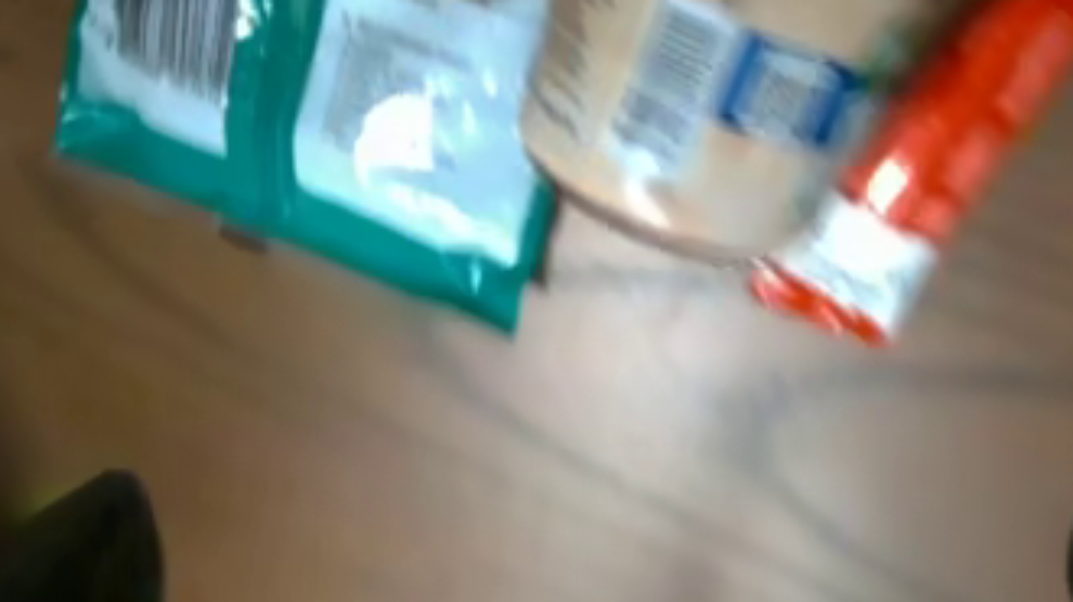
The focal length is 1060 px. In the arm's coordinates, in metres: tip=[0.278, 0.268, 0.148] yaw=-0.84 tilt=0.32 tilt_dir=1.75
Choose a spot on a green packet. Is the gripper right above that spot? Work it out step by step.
Green packet: at (294, 82)
Spot straight below the gripper: (752, 230)
Offset right in the picture ~ -0.117 m
Offset up in the picture ~ 0.012 m
Picture right, in the arm's axes = (cos(yaw), sin(yaw)) = (cos(-0.84), sin(-0.84)) = (0.667, -0.745)
Picture up, in the arm's axes = (-sin(yaw), cos(yaw)) = (0.745, 0.667)
Move = offset right * picture right + offset up * picture up = -0.117 * (0.667, -0.745) + 0.012 * (0.745, 0.667) = (-0.069, 0.095) m
Target = tip + move = (0.278, 0.268) + (-0.069, 0.095) = (0.209, 0.363) m
Distance to move = sqrt((-0.069)**2 + 0.095**2) = 0.117 m
Lined up (within 0.02 m)? 0.117 >= 0.02, so no
